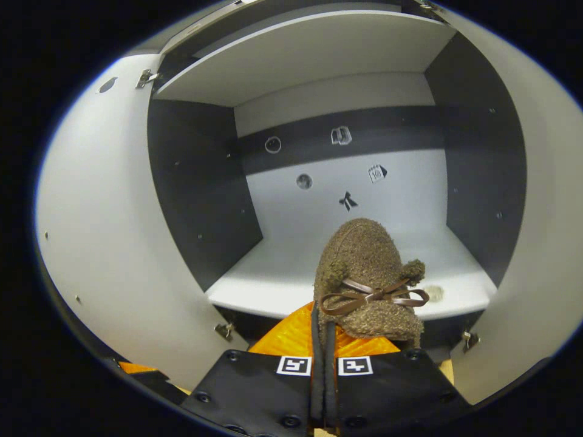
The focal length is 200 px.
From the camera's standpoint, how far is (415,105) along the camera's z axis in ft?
0.97

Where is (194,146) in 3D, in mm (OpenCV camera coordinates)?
(-214, -173, 351)

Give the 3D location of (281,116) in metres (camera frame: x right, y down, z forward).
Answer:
(-0.036, -0.291, 0.422)

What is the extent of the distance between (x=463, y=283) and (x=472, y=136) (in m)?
0.27

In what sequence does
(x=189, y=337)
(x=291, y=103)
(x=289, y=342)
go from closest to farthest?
(x=289, y=342)
(x=189, y=337)
(x=291, y=103)

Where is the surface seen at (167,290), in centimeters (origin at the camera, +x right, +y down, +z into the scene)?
(-20.6, 12.6, 24.4)

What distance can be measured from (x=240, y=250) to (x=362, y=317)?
0.41 m

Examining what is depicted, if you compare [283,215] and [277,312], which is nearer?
[277,312]

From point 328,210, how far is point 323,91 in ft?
1.12

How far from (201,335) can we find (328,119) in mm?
577

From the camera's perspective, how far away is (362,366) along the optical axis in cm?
5.2

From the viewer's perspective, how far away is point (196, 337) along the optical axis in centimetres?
25.5

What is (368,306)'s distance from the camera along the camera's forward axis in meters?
0.10

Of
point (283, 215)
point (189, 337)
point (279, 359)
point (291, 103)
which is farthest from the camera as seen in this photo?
point (283, 215)

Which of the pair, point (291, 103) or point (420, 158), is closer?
point (420, 158)

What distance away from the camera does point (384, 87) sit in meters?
0.31

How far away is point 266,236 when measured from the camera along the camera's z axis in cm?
56.4

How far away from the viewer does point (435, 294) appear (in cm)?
19.1

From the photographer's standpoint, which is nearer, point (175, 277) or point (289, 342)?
point (289, 342)

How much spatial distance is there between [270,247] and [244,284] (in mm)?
165

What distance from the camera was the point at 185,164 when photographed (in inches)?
13.07

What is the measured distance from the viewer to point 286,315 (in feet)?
0.79

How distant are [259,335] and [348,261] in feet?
1.34
